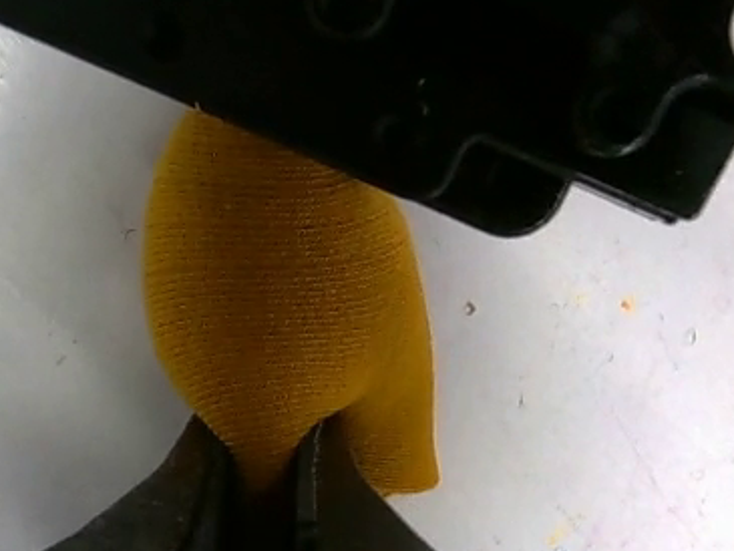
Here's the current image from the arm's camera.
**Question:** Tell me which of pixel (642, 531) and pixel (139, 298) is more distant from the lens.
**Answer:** Pixel (642, 531).

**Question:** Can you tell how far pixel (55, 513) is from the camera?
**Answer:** About 139 millimeters.

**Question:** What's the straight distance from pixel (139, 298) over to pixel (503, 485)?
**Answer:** About 90 millimeters.

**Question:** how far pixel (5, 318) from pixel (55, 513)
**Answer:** About 37 millimeters.

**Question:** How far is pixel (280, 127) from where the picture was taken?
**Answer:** About 65 millimeters.

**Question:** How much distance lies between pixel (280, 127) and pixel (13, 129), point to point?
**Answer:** About 97 millimeters.

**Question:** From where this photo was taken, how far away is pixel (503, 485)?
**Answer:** About 178 millimeters.

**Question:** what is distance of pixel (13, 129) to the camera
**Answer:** About 141 millimeters.

